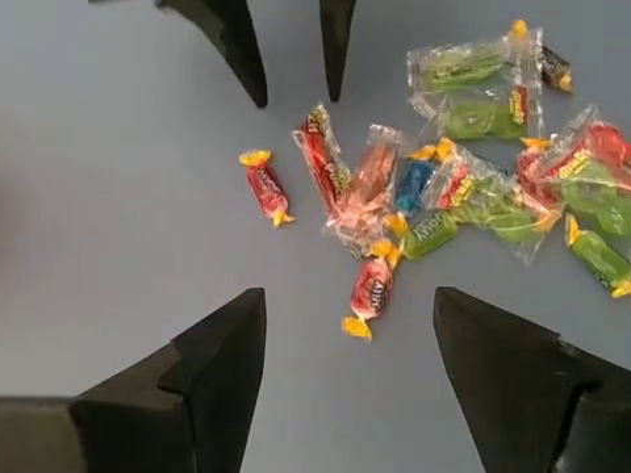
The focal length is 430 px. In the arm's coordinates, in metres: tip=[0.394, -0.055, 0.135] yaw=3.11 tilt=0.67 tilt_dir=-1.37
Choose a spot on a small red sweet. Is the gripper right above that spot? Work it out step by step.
Small red sweet: at (267, 188)
Spot straight below the gripper: (374, 344)
Error right in the image ≈ -0.061 m
Error up in the image ≈ 0.093 m
Image right, in the arm's axes = (cos(yaw), sin(yaw)) = (cos(3.11), sin(3.11)) = (-1.000, 0.032)
Image up, in the arm's axes = (-sin(yaw), cos(yaw)) = (-0.032, -1.000)
Move = error right × image right + error up × image up = -0.061 × (-1.000, 0.032) + 0.093 × (-0.032, -1.000) = (0.058, -0.095) m
Target = tip + move = (0.394, -0.055) + (0.058, -0.095) = (0.452, -0.150) m
Length of the move = √(0.058² + (-0.095)²) = 0.111 m
Lined up (within 0.02 m)? 0.111 ≥ 0.02, so no
